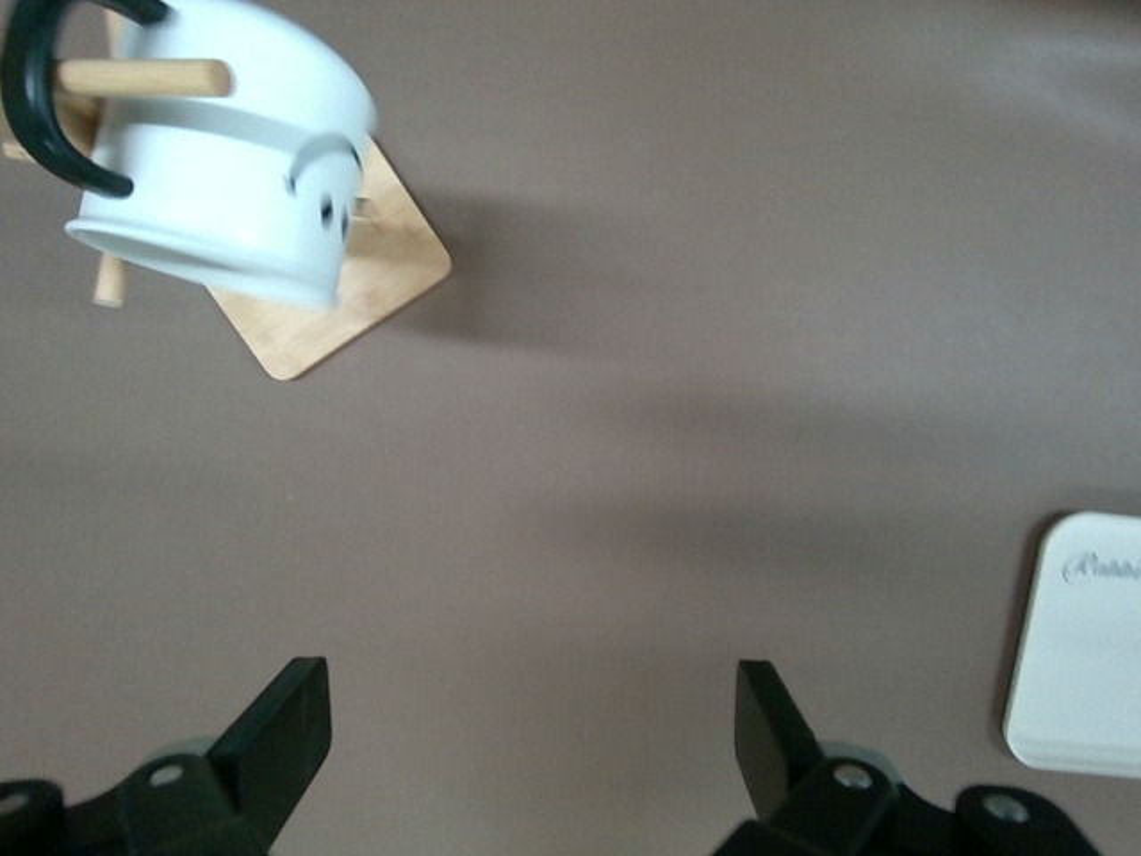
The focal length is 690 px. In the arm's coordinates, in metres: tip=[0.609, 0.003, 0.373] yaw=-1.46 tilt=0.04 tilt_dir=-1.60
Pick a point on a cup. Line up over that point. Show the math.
Cup: pixel (216, 191)
Where the gripper would land: (544, 470)
Offset right in the picture ~ -0.102 m
Offset up in the picture ~ 0.139 m
Picture right, in the arm's axes = (cos(yaw), sin(yaw)) = (cos(-1.46), sin(-1.46)) = (0.111, -0.994)
Picture up, in the arm's axes = (-sin(yaw), cos(yaw)) = (0.994, 0.111)
Move = offset right * picture right + offset up * picture up = -0.102 * (0.111, -0.994) + 0.139 * (0.994, 0.111) = (0.127, 0.117) m
Goal = tip + move = (0.609, 0.003) + (0.127, 0.117) = (0.736, 0.120) m
Distance to move = sqrt(0.127**2 + 0.117**2) = 0.173 m
Lined up before the move (within 0.02 m)? 0.173 >= 0.02, so no
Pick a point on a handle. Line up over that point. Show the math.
Handle: pixel (77, 168)
Where the gripper would land: (544, 470)
Offset right in the picture ~ -0.135 m
Offset up in the picture ~ 0.142 m
Picture right, in the arm's axes = (cos(yaw), sin(yaw)) = (cos(-1.46), sin(-1.46)) = (0.111, -0.994)
Picture up, in the arm's axes = (-sin(yaw), cos(yaw)) = (0.994, 0.111)
Move = offset right * picture right + offset up * picture up = -0.135 * (0.111, -0.994) + 0.142 * (0.994, 0.111) = (0.126, 0.150) m
Goal = tip + move = (0.609, 0.003) + (0.126, 0.150) = (0.735, 0.153) m
Distance to move = sqrt(0.126**2 + 0.150**2) = 0.196 m
Lined up before the move (within 0.02 m)? 0.196 >= 0.02, so no
